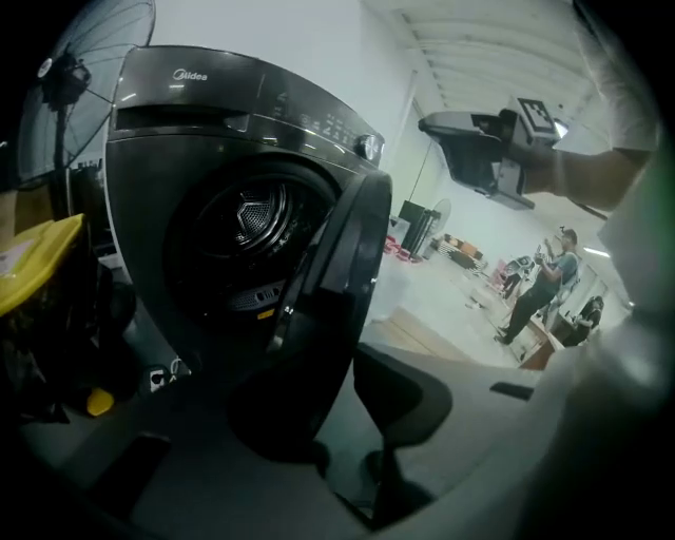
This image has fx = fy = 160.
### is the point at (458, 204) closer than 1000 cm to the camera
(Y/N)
Y

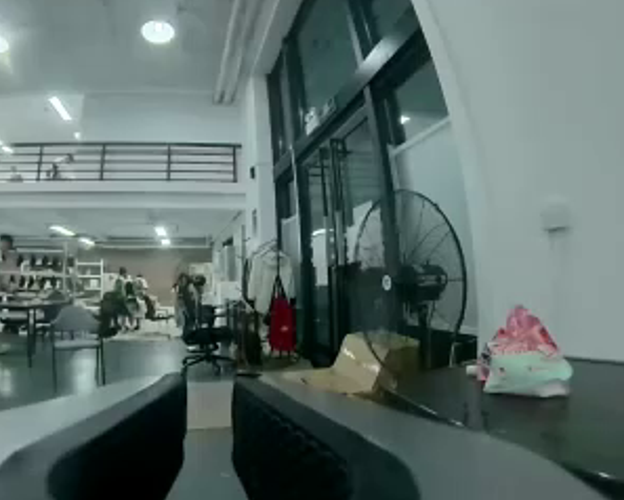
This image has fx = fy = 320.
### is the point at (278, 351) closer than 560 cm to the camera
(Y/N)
Y

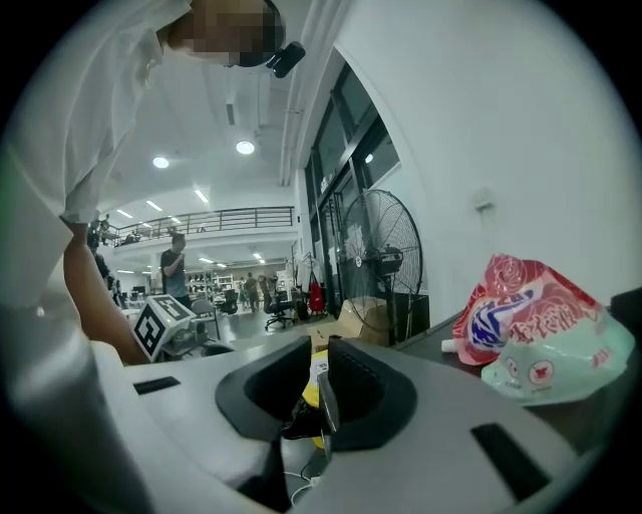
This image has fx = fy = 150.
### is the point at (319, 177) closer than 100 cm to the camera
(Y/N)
N

